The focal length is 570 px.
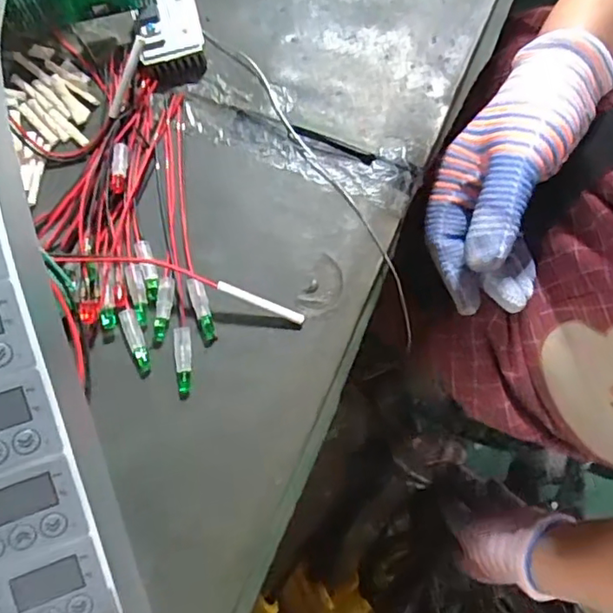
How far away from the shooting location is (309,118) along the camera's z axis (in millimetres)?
281

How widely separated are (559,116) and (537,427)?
21.4 cm

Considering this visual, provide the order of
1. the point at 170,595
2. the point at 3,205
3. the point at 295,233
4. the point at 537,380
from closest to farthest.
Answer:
1. the point at 3,205
2. the point at 170,595
3. the point at 295,233
4. the point at 537,380

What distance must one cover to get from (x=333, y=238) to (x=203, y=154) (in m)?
0.08

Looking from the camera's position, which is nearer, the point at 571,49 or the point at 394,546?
the point at 571,49

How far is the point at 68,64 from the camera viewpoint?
0.29m

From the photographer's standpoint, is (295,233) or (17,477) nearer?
(17,477)

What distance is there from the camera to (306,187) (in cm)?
27.5

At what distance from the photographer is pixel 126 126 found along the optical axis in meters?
0.27

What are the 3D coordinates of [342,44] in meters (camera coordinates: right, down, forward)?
(0.019, -0.143, 0.293)

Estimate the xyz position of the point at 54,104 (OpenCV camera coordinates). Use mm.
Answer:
(-129, -104, 284)

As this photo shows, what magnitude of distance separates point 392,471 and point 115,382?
775 mm

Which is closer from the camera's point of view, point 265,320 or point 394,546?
point 265,320

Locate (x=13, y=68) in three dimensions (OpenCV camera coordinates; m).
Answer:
(-0.154, -0.127, 0.291)

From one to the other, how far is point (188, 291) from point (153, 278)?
0.055ft

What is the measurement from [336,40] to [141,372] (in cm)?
19.7

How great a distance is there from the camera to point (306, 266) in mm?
265

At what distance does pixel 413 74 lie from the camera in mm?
289

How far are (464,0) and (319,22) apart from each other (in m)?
0.08

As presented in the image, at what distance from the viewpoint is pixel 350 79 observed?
0.29m

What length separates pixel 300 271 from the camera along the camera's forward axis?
264 millimetres

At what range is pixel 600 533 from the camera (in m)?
0.41

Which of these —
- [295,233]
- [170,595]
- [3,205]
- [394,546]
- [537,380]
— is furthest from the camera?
[394,546]
